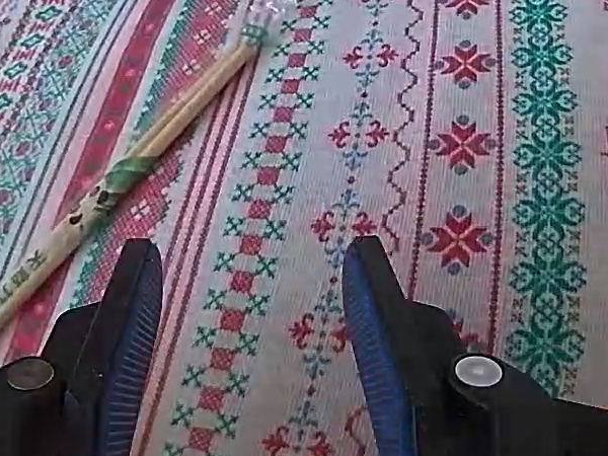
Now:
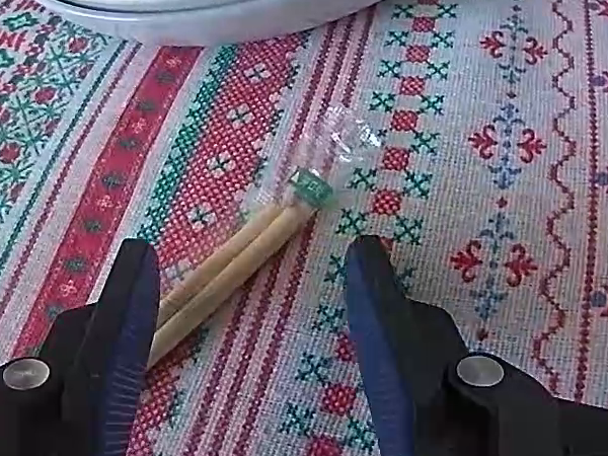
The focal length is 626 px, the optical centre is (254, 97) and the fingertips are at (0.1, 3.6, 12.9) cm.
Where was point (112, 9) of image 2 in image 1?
out of view
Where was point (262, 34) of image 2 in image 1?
out of view
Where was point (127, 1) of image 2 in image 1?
out of view
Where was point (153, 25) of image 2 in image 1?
out of view
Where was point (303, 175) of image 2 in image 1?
[251, 28]
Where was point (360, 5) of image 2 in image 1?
out of view
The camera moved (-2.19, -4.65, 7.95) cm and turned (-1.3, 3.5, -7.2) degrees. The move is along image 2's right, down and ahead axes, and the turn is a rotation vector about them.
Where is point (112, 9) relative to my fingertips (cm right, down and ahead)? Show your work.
In image 1: out of view, so can't triangulate
Estimated depth: about 15.2 cm
Right of the camera = (x - centre x) * depth / focal length = (112 - 254) * 15.2 / 626 = -3.4 cm
Down from the camera = (y - centre y) * depth / focal length = (9 - 97) * 15.2 / 626 = -2.1 cm
Offset = (right, down, depth) - fingertips = (-3.4, -2.1, 15.2) - (0.1, 3.6, 12.9) = (-3.5, -5.7, 2.3) cm
Would the fingertips close on that exact spot? no
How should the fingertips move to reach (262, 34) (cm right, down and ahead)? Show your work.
In image 1: out of view, so can't triangulate
Estimated depth: about 15.8 cm
Right of the camera = (x - centre x) * depth / focal length = (262 - 254) * 15.8 / 626 = 0.2 cm
Down from the camera = (y - centre y) * depth / focal length = (34 - 97) * 15.8 / 626 = -1.6 cm
Offset = (right, down, depth) - fingertips = (0.2, -1.6, 15.8) - (0.1, 3.6, 12.9) = (0.1, -5.2, 2.9) cm
Would the fingertips close on that exact spot? no
